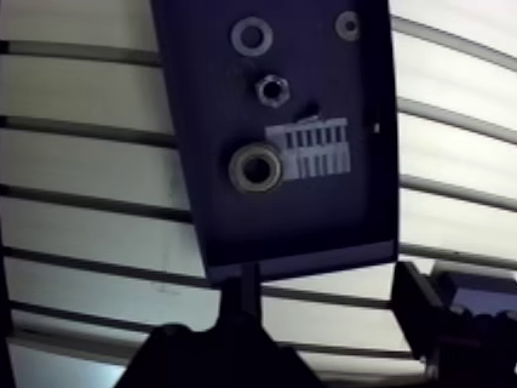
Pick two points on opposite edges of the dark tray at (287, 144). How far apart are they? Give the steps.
Physical size ≈ 12.7 cm
Edge pixels: (177, 143), (396, 126)
Size in the image = √((396 - 177)² + (143 - 126)²) = 220 px
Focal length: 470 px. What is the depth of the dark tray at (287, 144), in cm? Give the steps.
Distance = focal length × physical size / size in the image = 470 × 12.7 / 220 = 27.1 cm
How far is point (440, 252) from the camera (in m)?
0.332
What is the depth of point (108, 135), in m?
0.285
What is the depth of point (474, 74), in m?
0.266
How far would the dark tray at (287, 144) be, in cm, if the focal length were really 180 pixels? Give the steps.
Distance = focal length × physical size / size in the image = 180 × 12.7 / 220 = 10.4 cm
